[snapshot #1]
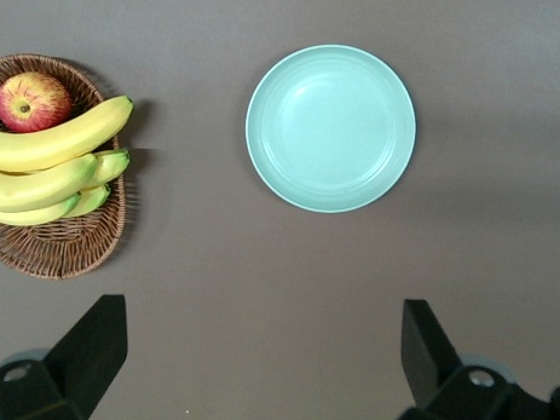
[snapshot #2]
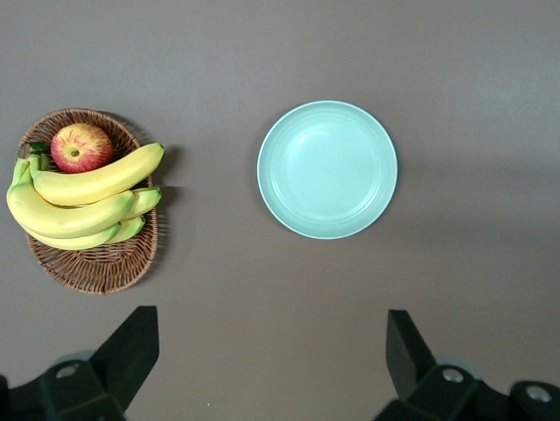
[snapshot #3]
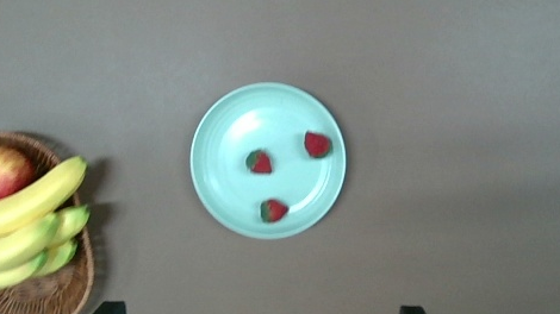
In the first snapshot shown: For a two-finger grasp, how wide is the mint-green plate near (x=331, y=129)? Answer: 0.200 m
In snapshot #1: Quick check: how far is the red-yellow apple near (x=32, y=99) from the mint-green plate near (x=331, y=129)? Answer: 0.340 m
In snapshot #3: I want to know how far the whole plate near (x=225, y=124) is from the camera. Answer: 0.603 m
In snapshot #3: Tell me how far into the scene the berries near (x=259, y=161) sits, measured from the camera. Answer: 0.585 m
